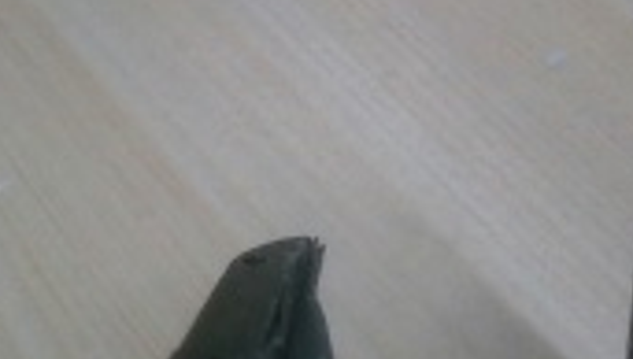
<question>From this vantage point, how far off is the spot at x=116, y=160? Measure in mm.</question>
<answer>155</answer>
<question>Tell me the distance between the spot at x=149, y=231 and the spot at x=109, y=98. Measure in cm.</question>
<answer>2.9</answer>
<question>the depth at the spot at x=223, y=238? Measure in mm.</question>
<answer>147</answer>
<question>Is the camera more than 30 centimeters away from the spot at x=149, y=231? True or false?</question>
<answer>false</answer>
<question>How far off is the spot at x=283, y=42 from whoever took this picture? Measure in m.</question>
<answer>0.160</answer>
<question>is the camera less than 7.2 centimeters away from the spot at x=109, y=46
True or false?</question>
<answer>false</answer>
